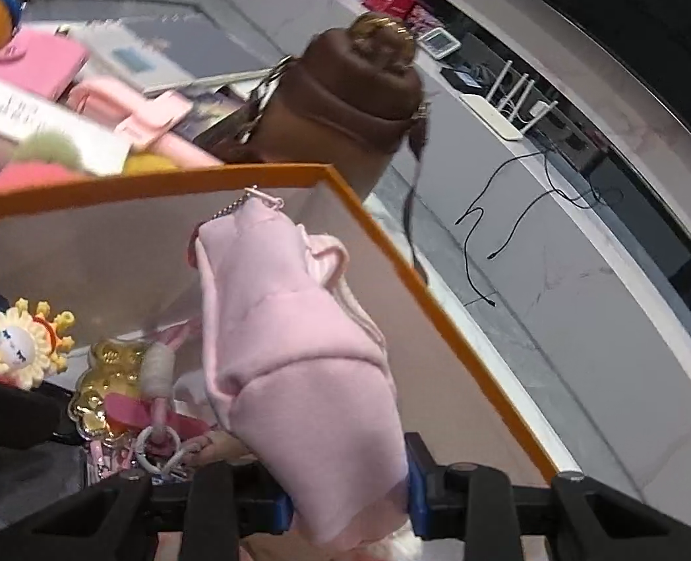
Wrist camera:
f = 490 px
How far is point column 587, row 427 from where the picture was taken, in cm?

114.9 cm

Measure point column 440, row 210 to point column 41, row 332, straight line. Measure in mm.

1337 mm

